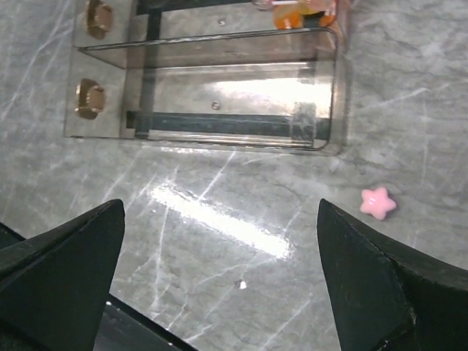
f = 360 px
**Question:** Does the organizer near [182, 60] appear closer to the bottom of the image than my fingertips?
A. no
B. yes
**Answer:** A. no

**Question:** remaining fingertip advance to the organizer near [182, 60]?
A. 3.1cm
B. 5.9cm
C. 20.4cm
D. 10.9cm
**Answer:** C. 20.4cm

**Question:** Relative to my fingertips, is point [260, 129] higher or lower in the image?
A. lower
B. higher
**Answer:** B. higher

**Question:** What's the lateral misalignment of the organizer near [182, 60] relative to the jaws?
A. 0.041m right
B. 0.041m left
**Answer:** B. 0.041m left

